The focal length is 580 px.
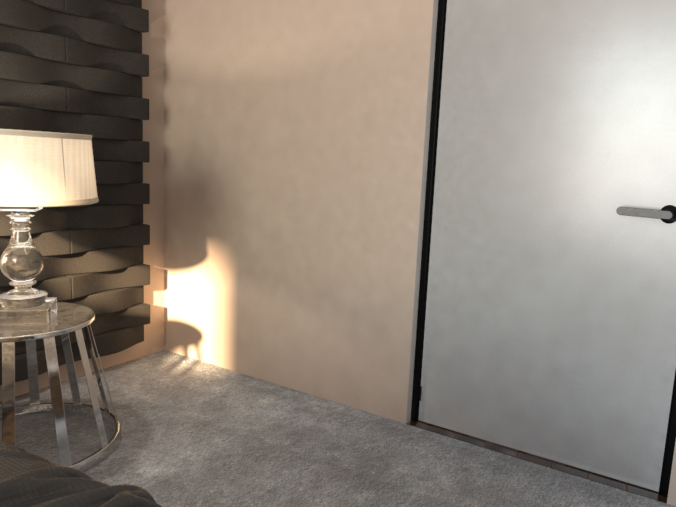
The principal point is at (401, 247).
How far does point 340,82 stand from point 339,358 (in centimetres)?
118

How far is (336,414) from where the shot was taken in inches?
97.3

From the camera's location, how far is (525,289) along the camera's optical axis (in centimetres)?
217

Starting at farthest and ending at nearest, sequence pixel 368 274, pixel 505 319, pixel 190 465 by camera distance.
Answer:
1. pixel 368 274
2. pixel 505 319
3. pixel 190 465

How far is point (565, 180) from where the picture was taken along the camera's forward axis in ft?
6.75

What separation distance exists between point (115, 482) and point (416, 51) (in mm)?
1836

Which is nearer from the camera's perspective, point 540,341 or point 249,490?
point 249,490

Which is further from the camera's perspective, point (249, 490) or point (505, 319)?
point (505, 319)

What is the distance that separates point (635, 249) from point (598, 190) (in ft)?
0.77

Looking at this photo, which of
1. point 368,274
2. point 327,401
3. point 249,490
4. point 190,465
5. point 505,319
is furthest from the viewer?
point 327,401

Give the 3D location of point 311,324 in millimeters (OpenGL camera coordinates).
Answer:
(-408, -345, -2610)

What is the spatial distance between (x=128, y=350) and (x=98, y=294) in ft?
1.34

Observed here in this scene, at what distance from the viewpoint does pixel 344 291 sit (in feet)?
8.21

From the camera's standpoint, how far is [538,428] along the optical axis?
7.22 ft

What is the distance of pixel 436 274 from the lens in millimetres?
2343

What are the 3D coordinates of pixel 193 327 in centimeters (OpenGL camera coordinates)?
(-107, -41, -298)

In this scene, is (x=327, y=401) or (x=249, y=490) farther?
(x=327, y=401)

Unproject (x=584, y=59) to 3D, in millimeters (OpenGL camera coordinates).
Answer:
(625, 642, -1983)

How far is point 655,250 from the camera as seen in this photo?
194cm

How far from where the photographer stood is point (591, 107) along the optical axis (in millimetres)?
1988

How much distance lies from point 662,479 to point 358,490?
3.41ft

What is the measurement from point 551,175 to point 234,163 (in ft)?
4.87

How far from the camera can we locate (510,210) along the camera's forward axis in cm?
217
